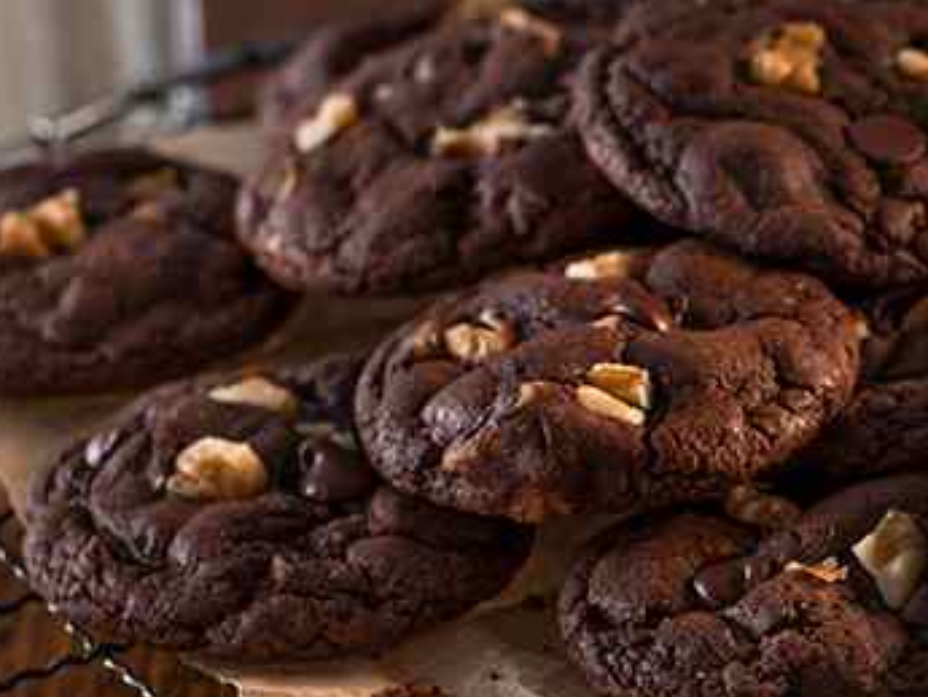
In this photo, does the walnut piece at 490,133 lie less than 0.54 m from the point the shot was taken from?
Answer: No
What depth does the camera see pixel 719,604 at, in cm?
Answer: Around 61.0 cm.
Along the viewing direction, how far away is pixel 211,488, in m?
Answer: Pixel 211,488 sits about 0.638 m away.
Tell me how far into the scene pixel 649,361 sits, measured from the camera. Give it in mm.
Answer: Maybe 624 mm.
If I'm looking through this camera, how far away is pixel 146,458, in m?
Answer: It's roughly 0.648 m from the lens.
